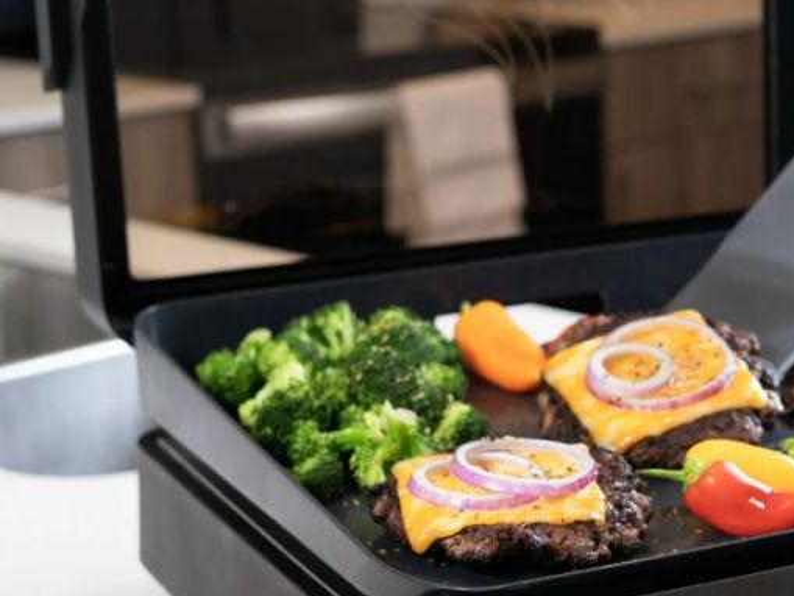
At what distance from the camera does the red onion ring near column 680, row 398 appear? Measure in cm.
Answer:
137.1cm
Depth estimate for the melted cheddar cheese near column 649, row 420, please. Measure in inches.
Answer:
53.7in
